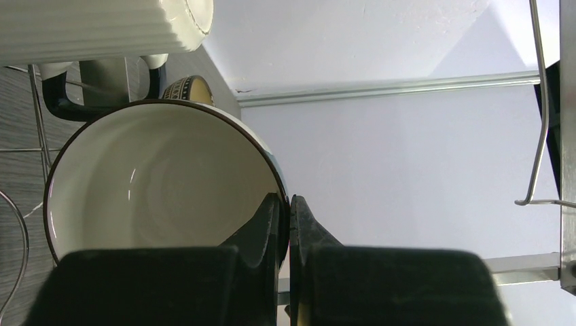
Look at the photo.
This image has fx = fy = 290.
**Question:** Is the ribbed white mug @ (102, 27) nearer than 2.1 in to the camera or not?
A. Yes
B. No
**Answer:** B

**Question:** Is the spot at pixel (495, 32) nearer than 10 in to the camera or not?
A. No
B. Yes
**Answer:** A

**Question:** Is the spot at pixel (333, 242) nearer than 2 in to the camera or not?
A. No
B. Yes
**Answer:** A

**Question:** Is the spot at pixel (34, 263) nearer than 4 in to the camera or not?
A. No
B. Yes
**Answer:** A

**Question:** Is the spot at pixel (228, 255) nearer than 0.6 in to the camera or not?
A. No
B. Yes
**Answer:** A

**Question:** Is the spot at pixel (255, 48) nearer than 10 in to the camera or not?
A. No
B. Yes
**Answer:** A

